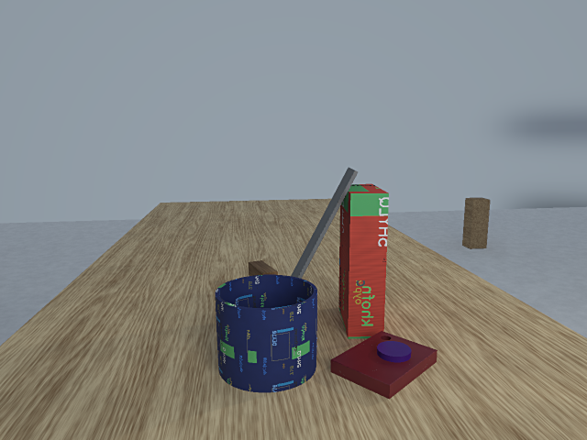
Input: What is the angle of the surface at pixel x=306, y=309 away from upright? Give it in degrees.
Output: 0
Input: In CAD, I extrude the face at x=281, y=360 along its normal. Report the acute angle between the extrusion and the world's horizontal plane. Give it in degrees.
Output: 1
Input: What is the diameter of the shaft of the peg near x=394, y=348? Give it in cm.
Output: 4
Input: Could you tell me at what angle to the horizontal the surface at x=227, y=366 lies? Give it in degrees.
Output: 89
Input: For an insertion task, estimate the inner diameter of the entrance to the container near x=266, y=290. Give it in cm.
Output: 10
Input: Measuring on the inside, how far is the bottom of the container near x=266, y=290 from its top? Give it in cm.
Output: 8
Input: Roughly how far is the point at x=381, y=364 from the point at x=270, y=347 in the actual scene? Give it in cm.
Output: 12
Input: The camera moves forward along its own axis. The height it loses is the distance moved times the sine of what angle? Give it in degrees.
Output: 11
